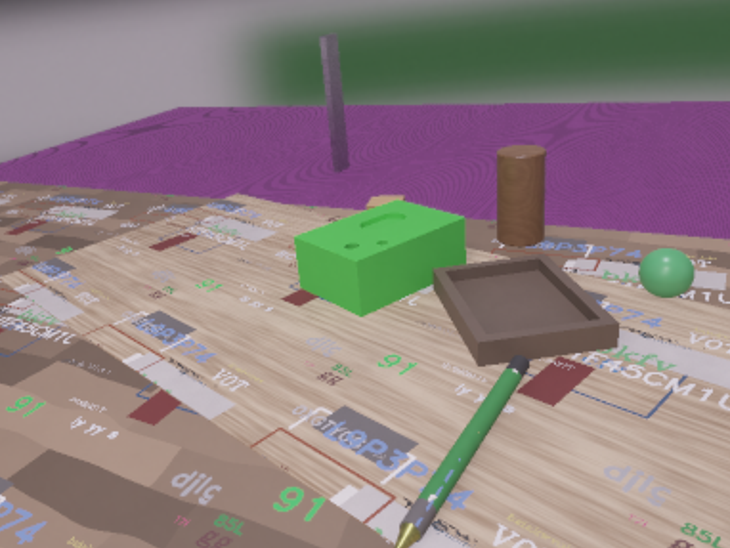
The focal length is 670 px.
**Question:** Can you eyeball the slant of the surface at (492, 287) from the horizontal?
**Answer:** approximately 1 deg

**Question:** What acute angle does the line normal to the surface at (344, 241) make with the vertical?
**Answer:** approximately 1 deg

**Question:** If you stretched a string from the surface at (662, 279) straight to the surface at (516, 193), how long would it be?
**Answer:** approximately 13 cm

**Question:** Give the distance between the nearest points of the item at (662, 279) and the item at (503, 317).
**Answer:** approximately 4 cm

